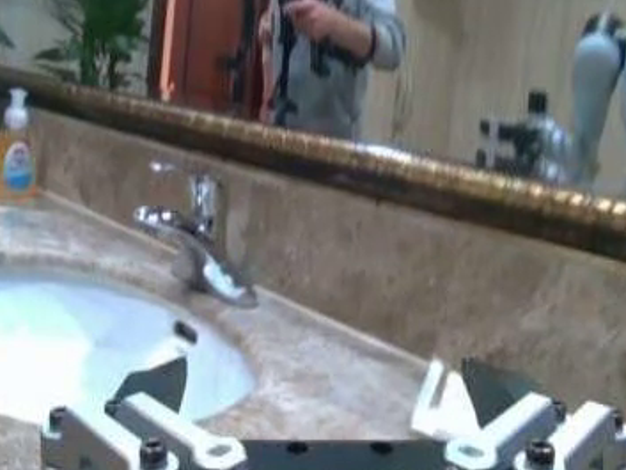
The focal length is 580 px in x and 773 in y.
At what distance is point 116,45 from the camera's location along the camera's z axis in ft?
4.21

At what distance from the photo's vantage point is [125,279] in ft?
2.61

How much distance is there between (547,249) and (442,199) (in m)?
0.12

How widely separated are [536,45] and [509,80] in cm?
16.3

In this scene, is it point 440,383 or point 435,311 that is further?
point 435,311

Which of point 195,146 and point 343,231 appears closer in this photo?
point 343,231

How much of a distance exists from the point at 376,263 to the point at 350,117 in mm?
1020

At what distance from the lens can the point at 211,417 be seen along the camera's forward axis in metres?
0.50

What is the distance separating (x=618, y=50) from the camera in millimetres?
1278

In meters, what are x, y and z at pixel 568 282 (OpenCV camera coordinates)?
(0.254, 0.035, 0.588)

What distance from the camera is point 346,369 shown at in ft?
2.04

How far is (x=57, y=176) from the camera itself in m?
1.10

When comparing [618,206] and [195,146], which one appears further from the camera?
[195,146]

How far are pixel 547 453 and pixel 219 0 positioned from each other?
2.32 meters

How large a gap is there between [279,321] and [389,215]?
167 mm

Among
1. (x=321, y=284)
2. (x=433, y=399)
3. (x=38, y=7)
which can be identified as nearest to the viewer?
(x=433, y=399)

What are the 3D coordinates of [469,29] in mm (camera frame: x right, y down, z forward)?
(760, -756, 2816)

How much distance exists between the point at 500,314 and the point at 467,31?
2.40 meters

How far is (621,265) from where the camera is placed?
0.56 metres

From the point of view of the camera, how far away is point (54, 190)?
1107 mm

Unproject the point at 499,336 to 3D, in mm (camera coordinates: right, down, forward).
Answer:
(198, 80, 629)

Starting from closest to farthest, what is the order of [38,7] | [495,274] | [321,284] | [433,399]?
[433,399] → [495,274] → [321,284] → [38,7]

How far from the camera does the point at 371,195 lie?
0.72 metres
